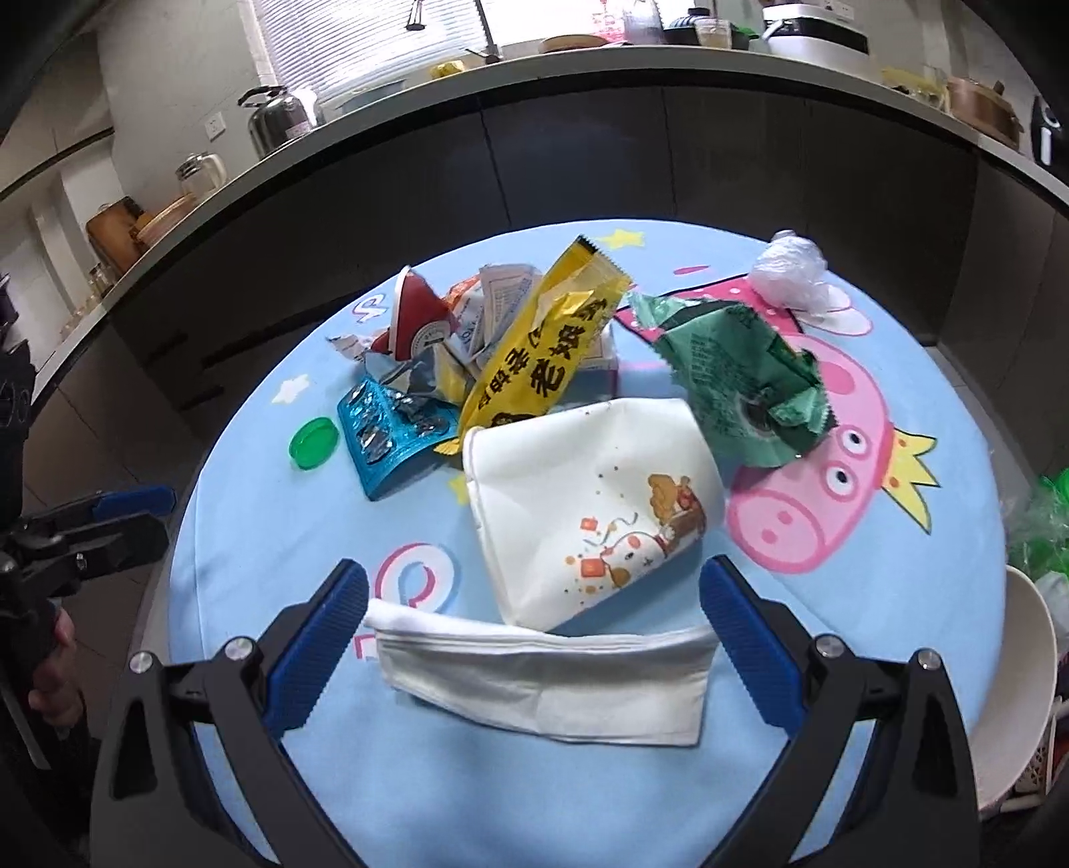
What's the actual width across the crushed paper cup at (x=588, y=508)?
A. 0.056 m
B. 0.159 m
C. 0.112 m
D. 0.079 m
D.
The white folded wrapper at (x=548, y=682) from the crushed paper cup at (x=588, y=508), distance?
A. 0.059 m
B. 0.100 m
A.
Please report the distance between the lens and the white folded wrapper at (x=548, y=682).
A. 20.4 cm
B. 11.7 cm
B.
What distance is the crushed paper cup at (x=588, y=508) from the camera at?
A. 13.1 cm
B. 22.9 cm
A.
